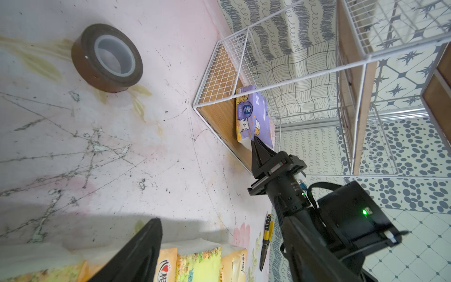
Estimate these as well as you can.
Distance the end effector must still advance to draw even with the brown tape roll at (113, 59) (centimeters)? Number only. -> 12.6
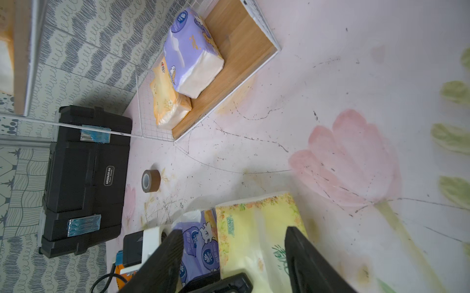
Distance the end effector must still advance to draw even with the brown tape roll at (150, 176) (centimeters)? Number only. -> 28.2
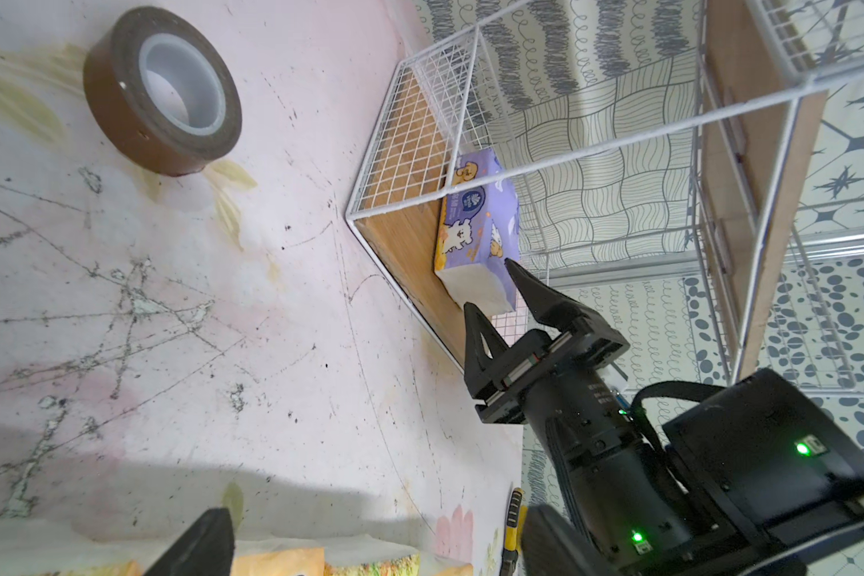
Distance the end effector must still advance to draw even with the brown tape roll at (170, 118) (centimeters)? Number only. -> 11.1
